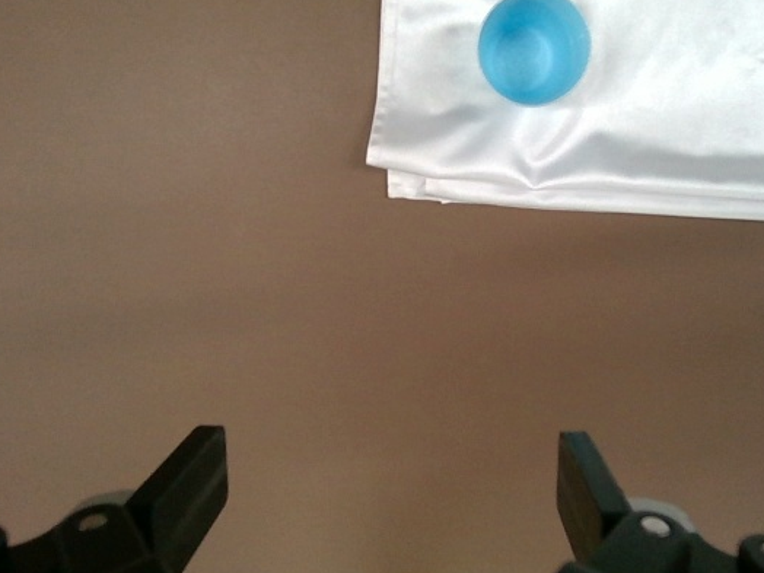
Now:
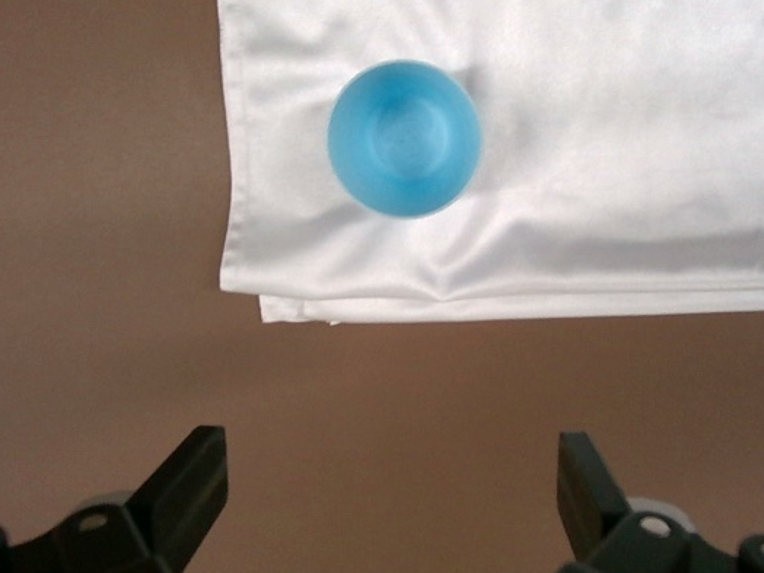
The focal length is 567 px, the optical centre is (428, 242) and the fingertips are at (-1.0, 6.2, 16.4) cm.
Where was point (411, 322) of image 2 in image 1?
[506, 206]
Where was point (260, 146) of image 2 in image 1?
[403, 56]
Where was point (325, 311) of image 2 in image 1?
[441, 189]
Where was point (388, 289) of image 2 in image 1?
[493, 175]
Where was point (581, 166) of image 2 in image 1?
[651, 93]
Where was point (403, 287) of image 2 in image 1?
[504, 175]
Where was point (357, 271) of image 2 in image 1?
[471, 159]
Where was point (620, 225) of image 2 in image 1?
[678, 141]
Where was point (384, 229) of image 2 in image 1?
[494, 128]
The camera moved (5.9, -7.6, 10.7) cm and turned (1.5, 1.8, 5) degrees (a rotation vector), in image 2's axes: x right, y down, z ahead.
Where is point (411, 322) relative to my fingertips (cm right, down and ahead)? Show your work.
In image 1: (506, 206)
Lens distortion: small
Corrected for the turn = (506, 206) rotated by (-1.5, -1.8, -5) degrees = (485, 215)
Shift in y = 215 - 322 = -107 px
Pixels from centre = 215 - 242 = -27 px
Depth = (focal length * move down - pixels from centre * move ahead) / shift = (567 * (-7.6) - (-27) * 10.7) / (-107) = (-4309.2 - (-288.9)) / (-107) = -4020.3 / (-107) = 37.6 cm
Right of the camera = (x - centre x) * depth / focal length = (411 - 428) * 37.6 / 567 = -1.1 cm
Down from the camera = (y - centre y) * depth / focal length = (322 - 242) * 37.6 / 567 = 5.3 cm
Offset = (right, down, depth) - fingertips = (-1.1, 5.3, 37.6) - (-1.0, 6.2, 16.4) = (-0.1, -0.9, 21.2) cm
Would closing now pinch that exact spot? no
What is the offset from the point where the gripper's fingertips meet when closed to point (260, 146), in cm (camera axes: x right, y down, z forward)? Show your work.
In image 1: (403, 56)
Lens distortion: small
Corrected for the turn = (403, 56) rotated by (-1.5, -1.8, -5) degrees = (370, 76)
Shift in x = 370 - 260 = 110 px
Pixels from centre = 370 - 428 = -58 px
Depth = (focal length * move right - pixels from centre * move ahead) / shift = (567 * 5.9 - (-58) * 10.7) / 110 = (3345.3 - (-620.6)) / 110 = 3965.9 / 110 = 36.1 cm
Right of the camera = (x - centre x) * depth / focal length = (260 - 428) * 36.1 / 567 = -10.7 cm
Down from the camera = (y - centre y) * depth / focal length = (146 - 242) * 36.1 / 567 = -6.1 cm
Offset = (right, down, depth) - fingertips = (-10.7, -6.1, 36.1) - (-1.0, 6.2, 16.4) = (-9.7, -12.3, 19.7) cm
Would closing now pinch that exact spot? no
